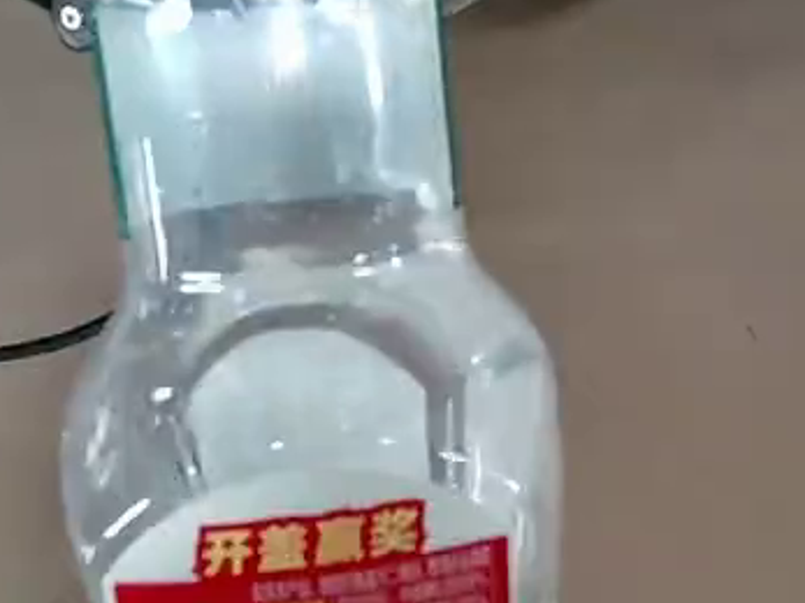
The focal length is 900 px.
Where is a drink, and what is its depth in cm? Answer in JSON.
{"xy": [305, 455], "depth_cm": 9.6}
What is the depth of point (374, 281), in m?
0.106
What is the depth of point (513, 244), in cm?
54.4
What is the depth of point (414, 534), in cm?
9.6
